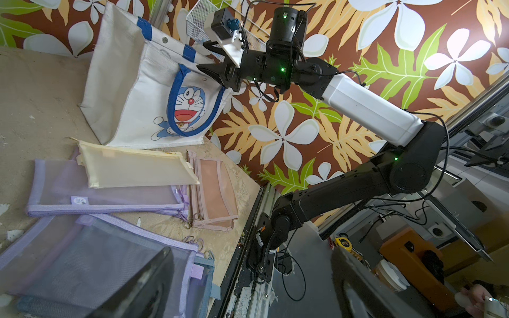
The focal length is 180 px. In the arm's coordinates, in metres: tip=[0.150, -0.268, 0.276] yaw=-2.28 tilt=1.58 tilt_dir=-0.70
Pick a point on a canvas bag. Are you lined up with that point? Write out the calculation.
Canvas bag: at (147, 83)
Spot straight below the gripper: below the picture
Gap right in the picture ≈ -0.204 m
Gap up in the picture ≈ 0.323 m
Picture right, in the arm's axes = (cos(yaw), sin(yaw)) = (cos(-2.28), sin(-2.28)) = (-0.651, -0.759)
Picture up, in the arm's axes = (-sin(yaw), cos(yaw)) = (0.759, -0.651)
Move = gap right × picture right + gap up × picture up = -0.204 × (-0.651, -0.759) + 0.323 × (0.759, -0.651) = (0.378, -0.055) m
New position = tip + move = (0.150, -0.268) + (0.378, -0.055) = (0.528, -0.323) m
Distance to move = √(0.378² + (-0.055)²) = 0.382 m
Lined up (within 0.02 m)? 0.382 ≥ 0.02, so no
